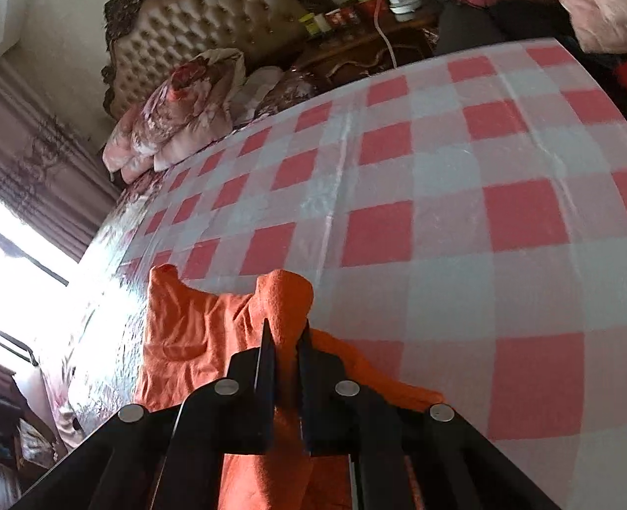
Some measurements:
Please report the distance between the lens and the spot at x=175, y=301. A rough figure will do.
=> About 23 cm.
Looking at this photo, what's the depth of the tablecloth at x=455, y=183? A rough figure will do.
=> I'd say 21 cm.
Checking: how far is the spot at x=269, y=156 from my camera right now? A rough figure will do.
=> It's 40 cm away.
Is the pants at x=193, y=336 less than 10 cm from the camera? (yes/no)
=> no
